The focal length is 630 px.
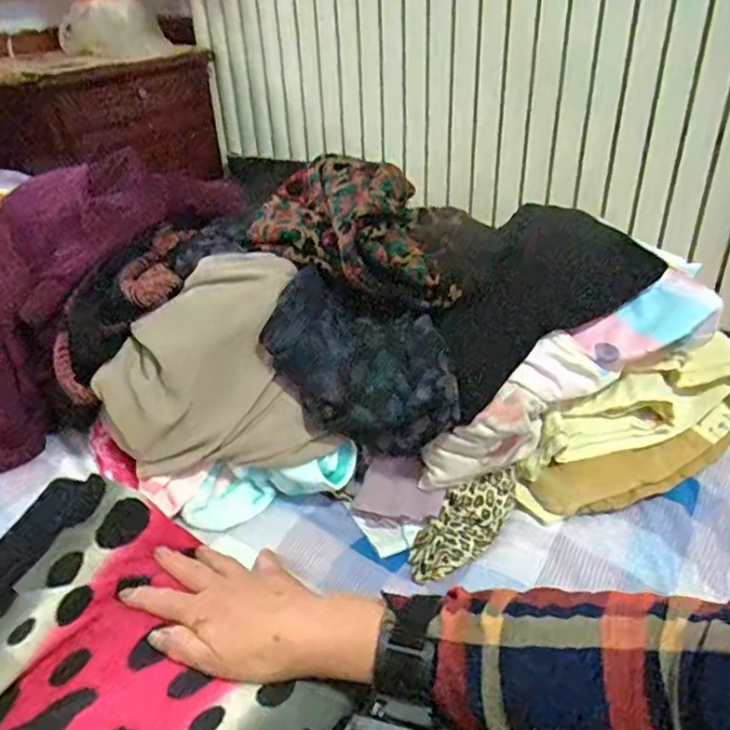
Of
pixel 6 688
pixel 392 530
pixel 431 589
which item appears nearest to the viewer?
pixel 6 688

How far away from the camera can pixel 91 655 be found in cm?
42.2

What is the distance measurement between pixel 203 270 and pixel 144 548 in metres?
0.25

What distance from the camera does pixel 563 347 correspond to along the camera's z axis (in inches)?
21.49

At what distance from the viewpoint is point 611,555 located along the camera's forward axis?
0.51 metres

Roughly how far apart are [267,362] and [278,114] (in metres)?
1.12

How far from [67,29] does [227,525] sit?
4.664ft

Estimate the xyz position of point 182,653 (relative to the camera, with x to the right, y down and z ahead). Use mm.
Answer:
(-124, 196, 426)

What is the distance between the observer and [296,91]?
56.00 inches

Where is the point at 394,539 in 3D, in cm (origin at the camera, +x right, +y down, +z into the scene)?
(2.6, 15.4, 55.3)

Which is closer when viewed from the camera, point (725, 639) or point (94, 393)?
point (725, 639)

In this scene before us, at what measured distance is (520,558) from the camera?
519mm

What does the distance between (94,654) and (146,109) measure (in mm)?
1250

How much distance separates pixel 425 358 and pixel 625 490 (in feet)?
0.69

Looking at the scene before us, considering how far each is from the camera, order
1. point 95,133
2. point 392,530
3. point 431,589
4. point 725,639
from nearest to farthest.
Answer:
point 725,639 < point 431,589 < point 392,530 < point 95,133

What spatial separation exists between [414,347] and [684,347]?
0.892 ft

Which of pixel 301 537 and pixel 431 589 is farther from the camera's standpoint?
pixel 301 537

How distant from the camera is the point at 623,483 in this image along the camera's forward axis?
0.55 metres

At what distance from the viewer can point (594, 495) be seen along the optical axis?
1.796 feet

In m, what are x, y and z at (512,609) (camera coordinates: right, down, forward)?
(0.087, 0.144, 0.370)

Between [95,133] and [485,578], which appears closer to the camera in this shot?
[485,578]

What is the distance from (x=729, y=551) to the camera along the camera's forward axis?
541 millimetres

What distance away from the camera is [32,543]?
0.47 meters
